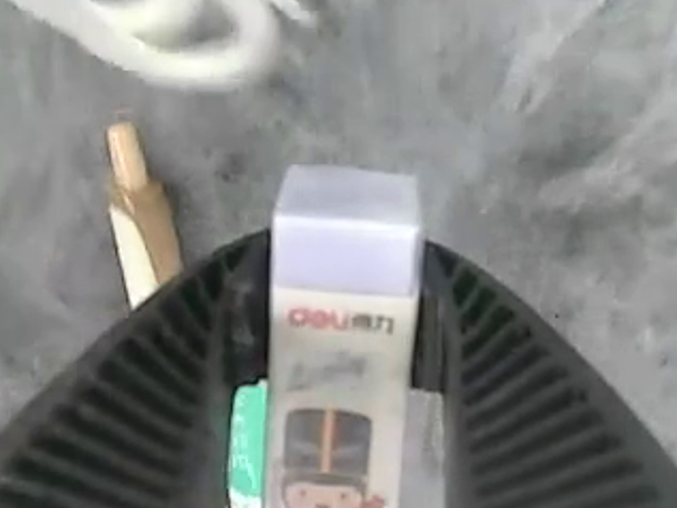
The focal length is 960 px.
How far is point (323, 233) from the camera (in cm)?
11.7
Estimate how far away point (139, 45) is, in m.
0.188
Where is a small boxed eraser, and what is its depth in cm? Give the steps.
Position in the image: (338, 402)
Opposite edges: (270, 393), (406, 407)
Span in the image = √((406 − 270)² + (407 − 393)²) = 137 px
Physical span ≈ 1.7 cm
Depth = focal length × physical span / span in the image = 960 × 1.7 / 137 = 11.9 cm
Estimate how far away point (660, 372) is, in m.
0.195
